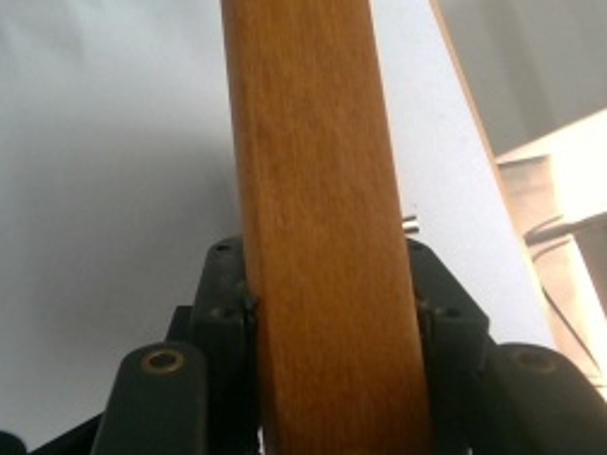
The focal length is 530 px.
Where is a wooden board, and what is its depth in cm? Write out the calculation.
Position in the image: (340, 374)
Opposite edges: (246, 256), (402, 237)
Apparent size = √((402 − 246)² + (256 − 237)²) = 157 px
Physical size ≈ 2.4 cm
Distance from the camera = focal length × physical size ÷ apparent size = 530 × 2.4 ÷ 157 = 8.1 cm
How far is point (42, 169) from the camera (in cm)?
18.7
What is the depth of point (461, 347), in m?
0.078
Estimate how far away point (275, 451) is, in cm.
7.6
